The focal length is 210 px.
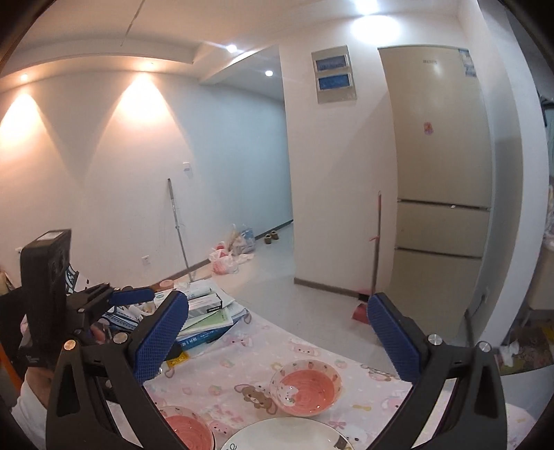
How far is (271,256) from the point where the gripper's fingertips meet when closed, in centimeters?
278.2

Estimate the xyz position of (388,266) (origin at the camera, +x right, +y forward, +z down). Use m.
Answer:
(0.860, 1.454, 0.265)

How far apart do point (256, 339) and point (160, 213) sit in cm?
209.6

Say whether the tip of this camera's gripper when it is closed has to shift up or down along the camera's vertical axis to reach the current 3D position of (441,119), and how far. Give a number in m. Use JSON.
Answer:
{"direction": "up", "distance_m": 0.556}

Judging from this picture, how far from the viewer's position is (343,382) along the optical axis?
0.337m

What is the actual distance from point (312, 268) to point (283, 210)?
2.040m

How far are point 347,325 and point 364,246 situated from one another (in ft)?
2.079

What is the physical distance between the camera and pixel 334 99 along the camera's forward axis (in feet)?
4.587

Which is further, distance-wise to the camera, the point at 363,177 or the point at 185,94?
the point at 185,94

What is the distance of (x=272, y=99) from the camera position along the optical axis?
3.273 metres

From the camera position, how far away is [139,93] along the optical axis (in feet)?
5.234

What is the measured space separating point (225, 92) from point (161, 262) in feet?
8.054

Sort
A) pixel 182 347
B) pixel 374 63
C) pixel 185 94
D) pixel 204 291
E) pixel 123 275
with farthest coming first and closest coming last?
pixel 185 94 → pixel 123 275 → pixel 374 63 → pixel 204 291 → pixel 182 347

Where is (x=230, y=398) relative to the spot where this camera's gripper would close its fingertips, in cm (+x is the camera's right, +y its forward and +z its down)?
(-9.2, 18.6, 29.3)

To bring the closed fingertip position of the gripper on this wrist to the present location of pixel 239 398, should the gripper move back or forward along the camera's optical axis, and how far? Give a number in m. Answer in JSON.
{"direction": "forward", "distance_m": 0.187}

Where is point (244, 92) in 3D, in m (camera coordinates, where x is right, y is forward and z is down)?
(-0.498, 2.809, -2.184)

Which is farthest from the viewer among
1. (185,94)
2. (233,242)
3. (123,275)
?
(233,242)

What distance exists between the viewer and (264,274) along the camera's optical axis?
2.417 meters

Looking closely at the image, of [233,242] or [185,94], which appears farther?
[233,242]

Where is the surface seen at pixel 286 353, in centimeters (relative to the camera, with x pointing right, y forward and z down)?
(2.4, 43.9, 28.6)

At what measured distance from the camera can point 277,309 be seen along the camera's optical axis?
5.735 ft

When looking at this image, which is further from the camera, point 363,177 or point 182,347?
point 363,177

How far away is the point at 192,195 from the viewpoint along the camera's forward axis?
243.4 cm

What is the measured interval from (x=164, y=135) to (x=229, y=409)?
2.532 meters

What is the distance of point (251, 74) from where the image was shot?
243.6 centimetres

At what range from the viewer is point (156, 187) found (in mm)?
2043

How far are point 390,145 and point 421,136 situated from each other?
54.7 cm
